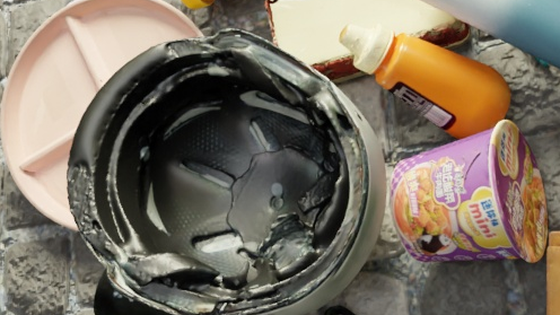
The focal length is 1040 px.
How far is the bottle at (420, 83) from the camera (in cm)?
85.4
